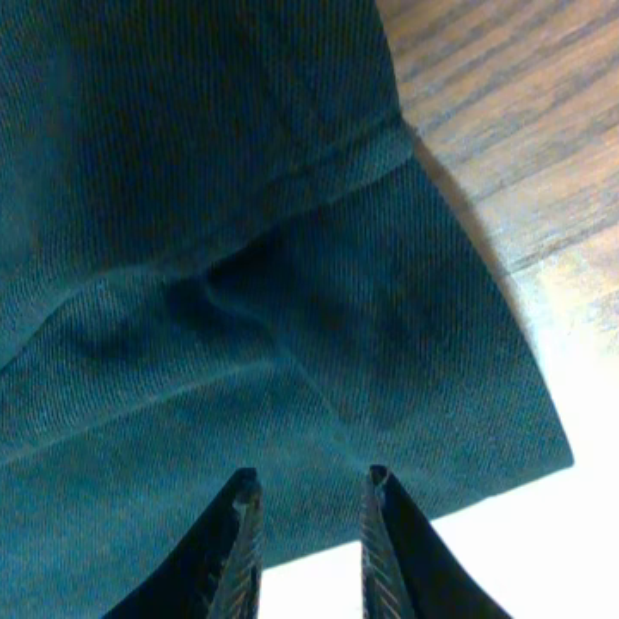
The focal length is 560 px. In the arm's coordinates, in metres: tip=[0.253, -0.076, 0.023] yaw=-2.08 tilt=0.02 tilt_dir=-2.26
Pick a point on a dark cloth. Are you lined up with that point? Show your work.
Dark cloth: pixel (133, 289)
Going straight down, the gripper lands at: (309, 396)
Error right in the image ≈ -0.036 m
Error up in the image ≈ 0.026 m
Image right, in the arm's axes = (cos(yaw), sin(yaw)) = (cos(-2.08), sin(-2.08)) = (-0.487, -0.873)
Image up, in the arm's axes = (-sin(yaw), cos(yaw)) = (0.873, -0.487)
Move = error right · image right + error up · image up = -0.036 · (-0.487, -0.873) + 0.026 · (0.873, -0.487) = (0.040, 0.019) m
Goal = tip + move = (0.253, -0.076) + (0.040, 0.019) = (0.293, -0.057) m
Length of the move = √(0.040² + 0.019²) = 0.044 m
Lined up (within 0.02 m)? 0.044 ≥ 0.02, so no
